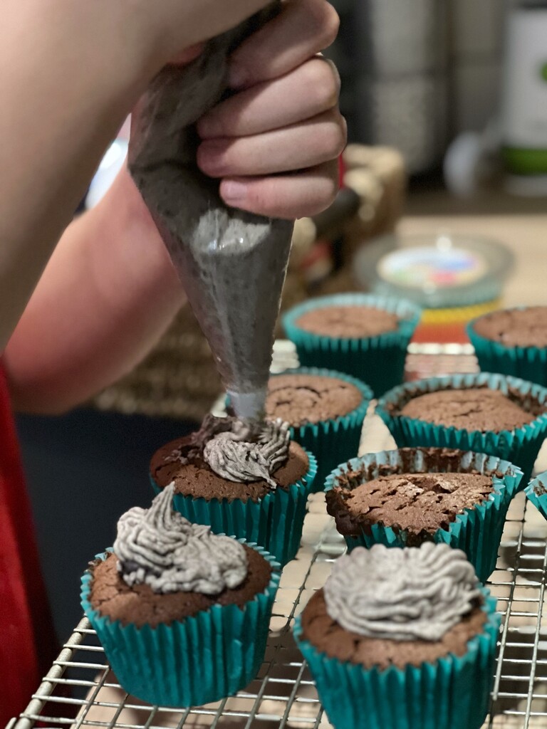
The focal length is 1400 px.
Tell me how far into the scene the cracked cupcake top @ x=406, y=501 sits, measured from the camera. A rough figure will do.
0.53 metres or so.
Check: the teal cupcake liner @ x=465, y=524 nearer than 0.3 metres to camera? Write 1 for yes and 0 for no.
0
